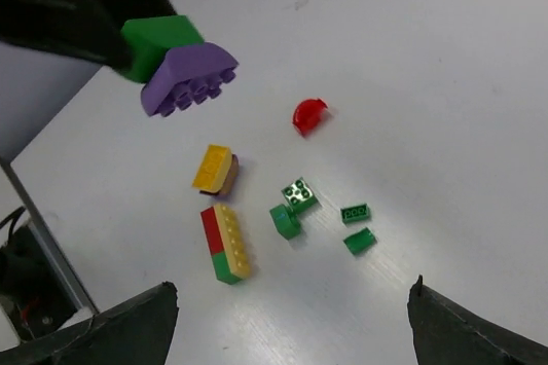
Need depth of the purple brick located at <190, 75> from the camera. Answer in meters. 0.221 meters from the camera.
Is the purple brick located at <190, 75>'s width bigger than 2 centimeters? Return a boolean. true
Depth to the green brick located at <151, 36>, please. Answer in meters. Looks like 0.211 meters.
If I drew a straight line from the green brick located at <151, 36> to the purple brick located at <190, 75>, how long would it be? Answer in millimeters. Somewhere around 27 millimeters.
